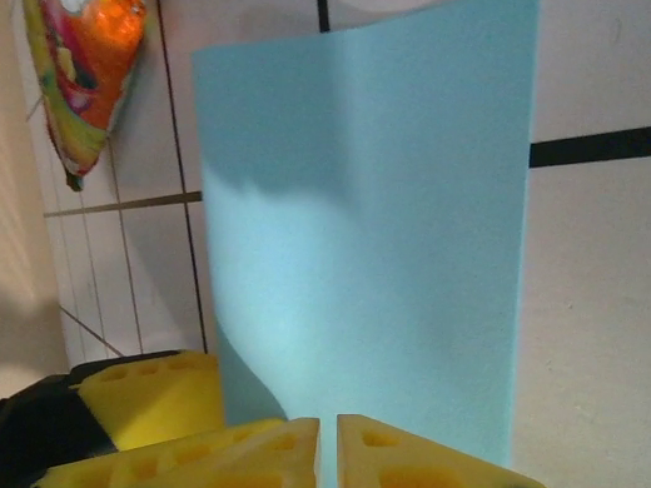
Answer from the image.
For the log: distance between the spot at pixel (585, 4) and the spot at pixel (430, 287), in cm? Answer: My estimate is 5.5 cm.
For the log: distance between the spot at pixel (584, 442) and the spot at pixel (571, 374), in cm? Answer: My estimate is 1.1 cm.
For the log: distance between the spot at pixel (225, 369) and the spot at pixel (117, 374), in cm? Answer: My estimate is 3.8 cm.
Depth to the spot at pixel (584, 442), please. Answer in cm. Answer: Approximately 8.0 cm.
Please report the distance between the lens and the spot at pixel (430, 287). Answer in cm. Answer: 10.2 cm.
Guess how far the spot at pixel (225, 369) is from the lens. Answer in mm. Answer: About 181 mm from the camera.
